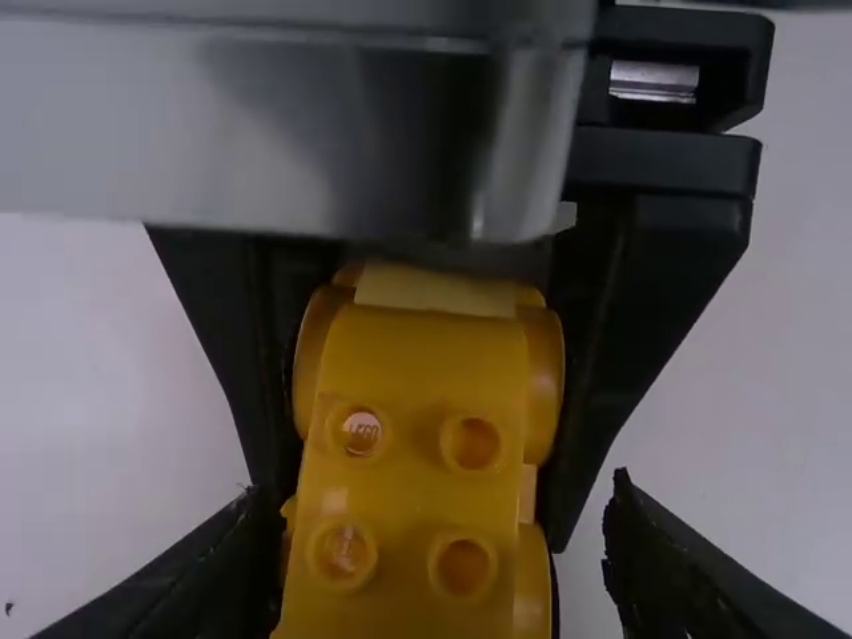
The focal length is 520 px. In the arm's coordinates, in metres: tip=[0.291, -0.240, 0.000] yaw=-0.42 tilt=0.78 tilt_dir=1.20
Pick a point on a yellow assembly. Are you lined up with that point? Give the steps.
Yellow assembly: at (414, 401)
Where the gripper would land if it went straight down: (440, 513)
Gap right in the picture: about -0.002 m
Gap up in the picture: about 0.018 m
Picture right, in the arm's axes = (cos(yaw), sin(yaw)) = (cos(-0.42), sin(-0.42)) = (0.913, -0.408)
Picture up, in the arm's axes = (-sin(yaw), cos(yaw)) = (0.408, 0.913)
Move = gap right * picture right + gap up * picture up = -0.002 * (0.913, -0.408) + 0.018 * (0.408, 0.913) = (0.006, 0.017) m
Target = tip + move = (0.291, -0.240) + (0.006, 0.017) = (0.297, -0.223) m
Distance to move = sqrt(0.006^2 + 0.017^2) = 0.018 m
Lined up (within 0.02 m)? 0.018 < 0.02, so yes
